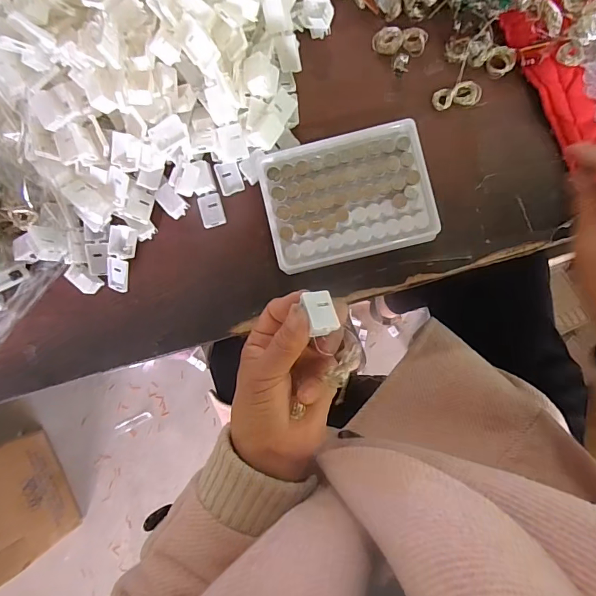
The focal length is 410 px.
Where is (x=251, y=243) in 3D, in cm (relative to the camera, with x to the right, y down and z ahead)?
(-3.9, -4.7, 36.0)

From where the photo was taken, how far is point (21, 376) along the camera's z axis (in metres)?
0.382

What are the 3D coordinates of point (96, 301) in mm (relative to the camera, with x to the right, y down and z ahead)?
(-174, 4, 370)

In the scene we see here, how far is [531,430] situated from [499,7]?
36.2 centimetres

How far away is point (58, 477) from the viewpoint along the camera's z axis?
107.7 cm

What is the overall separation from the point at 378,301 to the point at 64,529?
3.107ft

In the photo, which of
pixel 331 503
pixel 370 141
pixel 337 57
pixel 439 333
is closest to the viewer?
pixel 331 503

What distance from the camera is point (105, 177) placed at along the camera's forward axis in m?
0.347

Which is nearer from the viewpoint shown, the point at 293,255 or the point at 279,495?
the point at 279,495

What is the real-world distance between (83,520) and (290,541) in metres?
1.101

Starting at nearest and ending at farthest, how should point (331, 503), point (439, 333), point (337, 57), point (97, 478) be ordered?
point (331, 503) < point (337, 57) < point (439, 333) < point (97, 478)

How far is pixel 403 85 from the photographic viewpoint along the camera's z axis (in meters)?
0.351

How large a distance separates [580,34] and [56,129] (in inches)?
16.46

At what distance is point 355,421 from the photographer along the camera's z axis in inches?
15.43

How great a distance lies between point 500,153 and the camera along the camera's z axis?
1.121ft

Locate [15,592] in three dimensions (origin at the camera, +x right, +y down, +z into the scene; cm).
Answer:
(-73.1, 77.2, 110.3)

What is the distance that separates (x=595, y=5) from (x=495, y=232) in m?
0.199

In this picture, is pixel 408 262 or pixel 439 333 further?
pixel 439 333

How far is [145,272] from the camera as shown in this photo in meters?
0.368

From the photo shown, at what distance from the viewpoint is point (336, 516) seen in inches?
9.86

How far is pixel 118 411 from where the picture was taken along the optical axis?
1.103 metres

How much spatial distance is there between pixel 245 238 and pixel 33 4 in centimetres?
21.5
